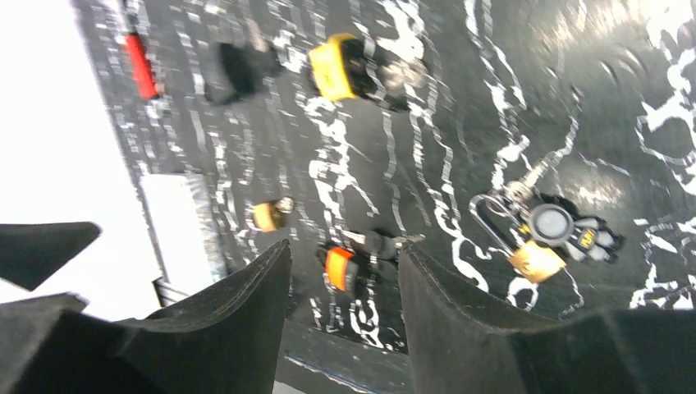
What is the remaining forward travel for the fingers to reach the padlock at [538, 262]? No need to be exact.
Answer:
44 millimetres
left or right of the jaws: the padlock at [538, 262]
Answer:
Right
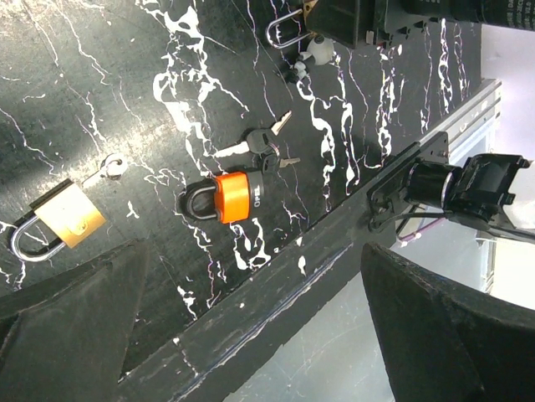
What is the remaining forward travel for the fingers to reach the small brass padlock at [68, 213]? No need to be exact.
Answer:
69 millimetres
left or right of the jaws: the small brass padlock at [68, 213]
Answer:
Left
